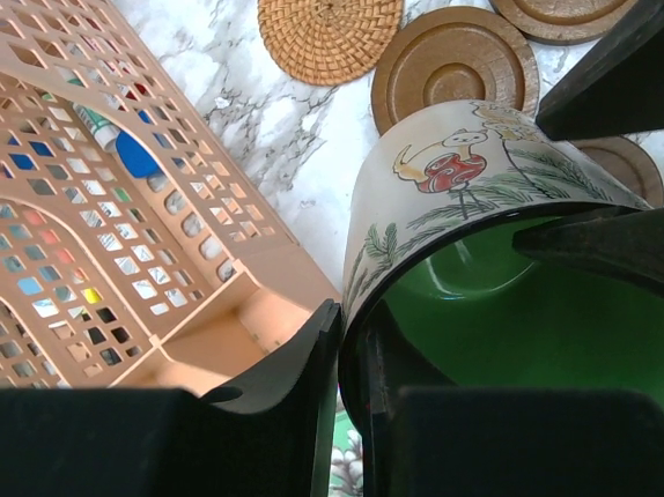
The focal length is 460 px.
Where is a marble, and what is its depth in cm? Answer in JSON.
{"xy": [299, 138], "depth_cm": 33.7}
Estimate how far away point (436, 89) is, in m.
0.304
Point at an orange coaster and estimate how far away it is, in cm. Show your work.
Position in the image: (327, 20)
Opposite edges: (259, 26), (398, 26)
Span in the image = 398 - 259 = 139 px
Physical span ~ 10.2 cm
Depth = focal length * physical span / span in the image = 460 * 10.2 / 139 = 33.8 cm
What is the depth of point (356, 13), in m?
0.311
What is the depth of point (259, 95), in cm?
34.0
